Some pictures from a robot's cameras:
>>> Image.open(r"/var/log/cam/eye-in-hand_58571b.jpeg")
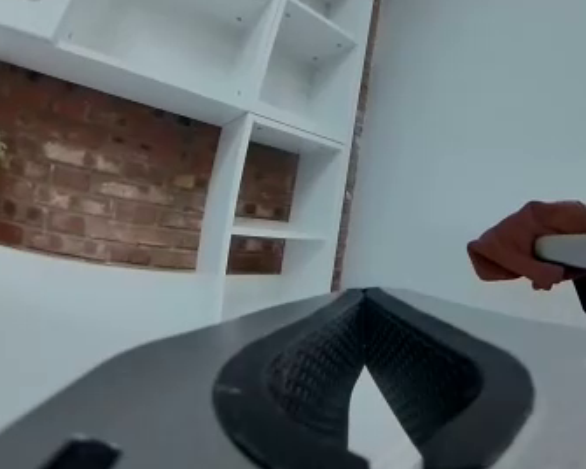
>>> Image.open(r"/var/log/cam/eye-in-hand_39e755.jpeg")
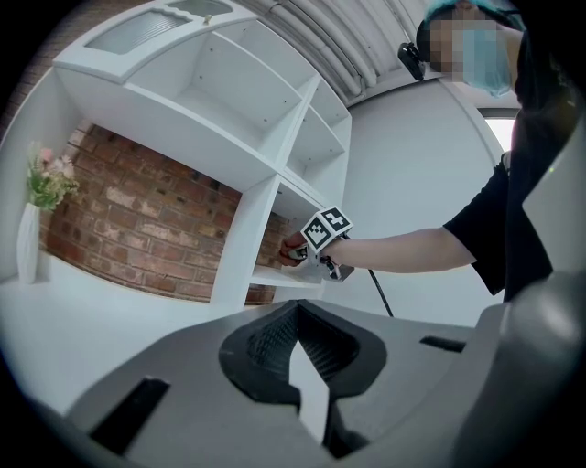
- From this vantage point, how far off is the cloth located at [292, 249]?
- 401 mm
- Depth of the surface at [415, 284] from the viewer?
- 482 mm
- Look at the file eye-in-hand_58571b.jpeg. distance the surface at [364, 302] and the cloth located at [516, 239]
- 225 mm
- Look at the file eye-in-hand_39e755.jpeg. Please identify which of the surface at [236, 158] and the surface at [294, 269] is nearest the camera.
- the surface at [236, 158]
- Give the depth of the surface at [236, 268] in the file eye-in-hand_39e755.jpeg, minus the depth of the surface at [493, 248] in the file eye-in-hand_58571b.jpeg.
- 82 mm
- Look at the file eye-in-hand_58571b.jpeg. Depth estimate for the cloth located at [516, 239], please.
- 215 mm
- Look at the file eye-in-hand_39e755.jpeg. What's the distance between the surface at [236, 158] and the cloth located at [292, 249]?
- 284 mm
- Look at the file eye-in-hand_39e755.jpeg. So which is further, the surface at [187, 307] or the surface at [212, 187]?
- the surface at [212, 187]
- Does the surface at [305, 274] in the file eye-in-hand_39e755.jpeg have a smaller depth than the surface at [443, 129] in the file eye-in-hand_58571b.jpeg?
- yes
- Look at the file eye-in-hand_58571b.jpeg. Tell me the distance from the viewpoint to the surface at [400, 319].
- 88 mm
